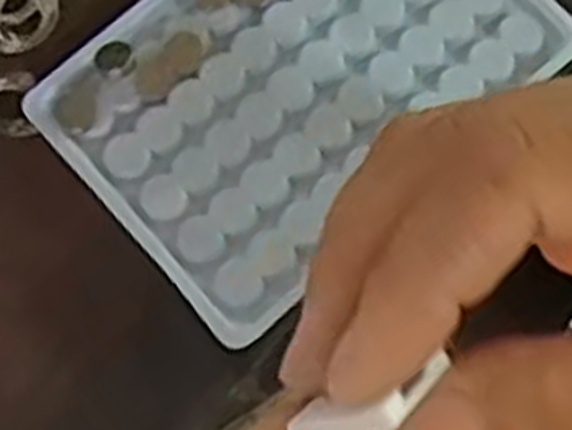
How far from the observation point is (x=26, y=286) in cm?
33.1

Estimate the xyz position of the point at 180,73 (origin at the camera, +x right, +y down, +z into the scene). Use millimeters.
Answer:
(-30, -40, 329)

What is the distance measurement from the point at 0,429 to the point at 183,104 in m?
0.10

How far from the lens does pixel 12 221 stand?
0.34 m

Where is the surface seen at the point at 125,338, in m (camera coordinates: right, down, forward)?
(-0.044, 0.034, 0.324)

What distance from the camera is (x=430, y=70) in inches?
12.78

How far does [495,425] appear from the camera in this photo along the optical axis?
0.635 feet

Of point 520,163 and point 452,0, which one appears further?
point 452,0

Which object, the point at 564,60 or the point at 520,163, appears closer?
the point at 520,163

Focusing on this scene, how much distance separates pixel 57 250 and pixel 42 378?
36mm

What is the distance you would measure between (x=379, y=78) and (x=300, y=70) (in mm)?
22

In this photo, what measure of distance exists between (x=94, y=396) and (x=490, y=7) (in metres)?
0.15

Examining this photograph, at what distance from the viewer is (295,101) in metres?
0.33

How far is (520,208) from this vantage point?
181mm

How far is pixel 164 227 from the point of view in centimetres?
32.2

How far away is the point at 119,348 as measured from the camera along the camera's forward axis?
324mm

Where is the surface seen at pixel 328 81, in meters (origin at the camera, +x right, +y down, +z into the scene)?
(0.012, -0.037, 0.327)

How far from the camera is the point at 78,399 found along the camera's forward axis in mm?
320

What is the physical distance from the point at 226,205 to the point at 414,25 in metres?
0.07

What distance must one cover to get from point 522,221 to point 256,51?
6.40 inches

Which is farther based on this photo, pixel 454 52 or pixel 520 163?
pixel 454 52
